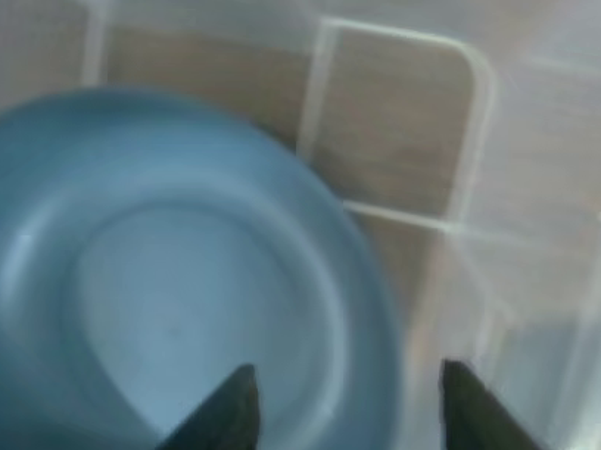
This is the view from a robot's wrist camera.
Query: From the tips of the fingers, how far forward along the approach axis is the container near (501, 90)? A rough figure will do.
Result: Something like 13 cm.
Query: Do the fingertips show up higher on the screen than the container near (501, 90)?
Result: No.
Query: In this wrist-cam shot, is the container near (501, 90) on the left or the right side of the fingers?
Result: The container near (501, 90)? right.
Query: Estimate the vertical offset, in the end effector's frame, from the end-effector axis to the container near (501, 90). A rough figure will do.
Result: Nudge it 4 cm up.
